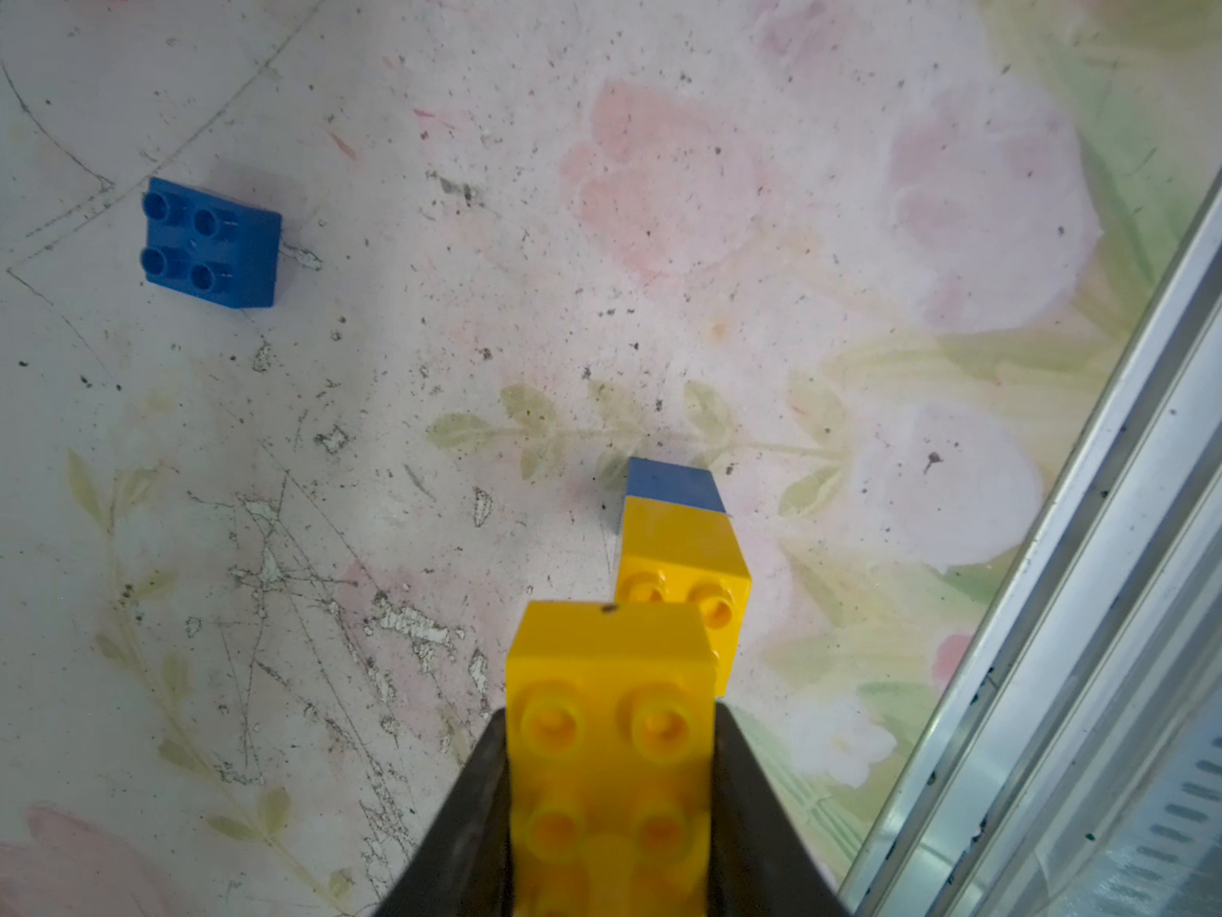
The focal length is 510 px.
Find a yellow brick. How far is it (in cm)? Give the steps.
Position in the image: (612, 670)
Endpoints: (509, 759), (710, 759)
Size in the image = 710 − 509 = 201 px
True size ≈ 3.0 cm
Distance from the camera = focal length × true size ÷ size in the image = 510 × 3.0 ÷ 201 = 7.6 cm
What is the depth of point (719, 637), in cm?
12.2
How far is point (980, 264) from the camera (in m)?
0.17
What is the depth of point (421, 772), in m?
0.24
